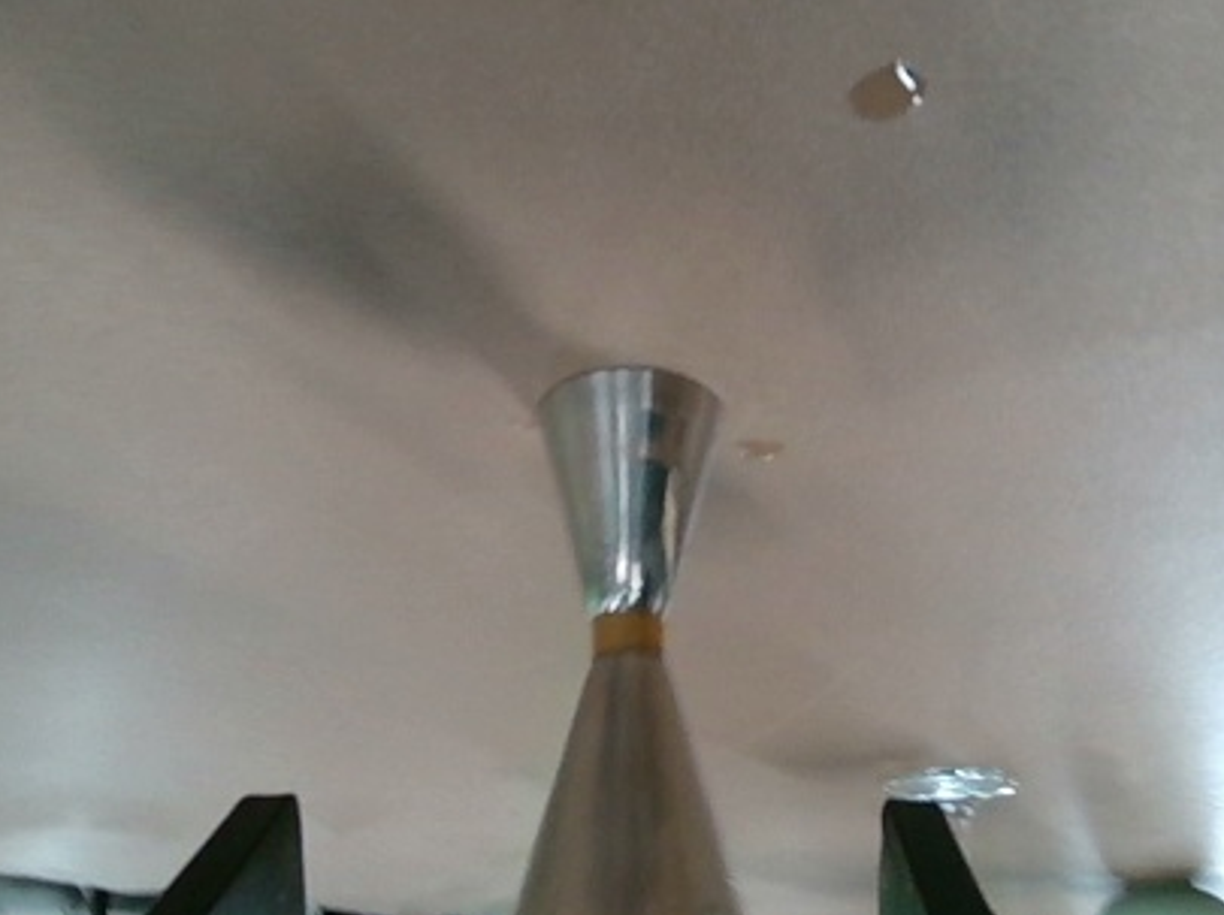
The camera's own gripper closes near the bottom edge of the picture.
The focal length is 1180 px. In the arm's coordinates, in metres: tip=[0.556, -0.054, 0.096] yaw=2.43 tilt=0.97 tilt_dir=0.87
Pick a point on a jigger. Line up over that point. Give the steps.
Jigger: pixel (633, 668)
Going straight down, the gripper lands at: (591, 280)
Gap right in the picture ≈ 0.005 m
Gap up in the picture ≈ -0.043 m
Picture right, in the arm's axes = (cos(yaw), sin(yaw)) = (cos(2.43), sin(2.43)) = (-0.757, 0.653)
Picture up, in the arm's axes = (-sin(yaw), cos(yaw)) = (-0.653, -0.757)
Move = gap right * picture right + gap up * picture up = 0.005 * (-0.757, 0.653) + (-0.043) * (-0.653, -0.757) = (0.024, 0.036) m
New position = tip + move = (0.556, -0.054) + (0.024, 0.036) = (0.580, -0.018) m
Distance to move = sqrt(0.024^2 + 0.036^2) = 0.043 m
Lined up before moving (within 0.02 m)? 0.043 >= 0.02, so no
